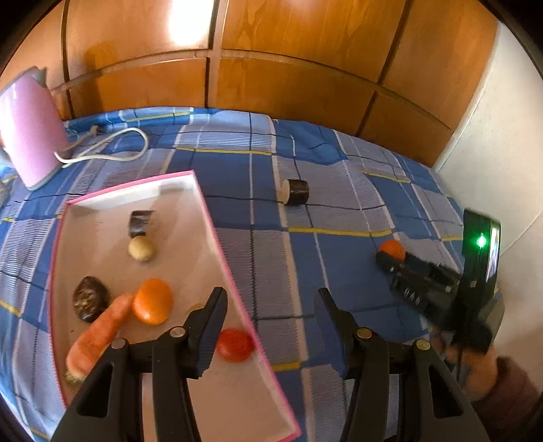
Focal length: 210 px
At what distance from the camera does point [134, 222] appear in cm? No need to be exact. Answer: 18cm
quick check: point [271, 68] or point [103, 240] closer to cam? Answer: point [103, 240]
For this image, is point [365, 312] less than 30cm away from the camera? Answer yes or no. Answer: yes
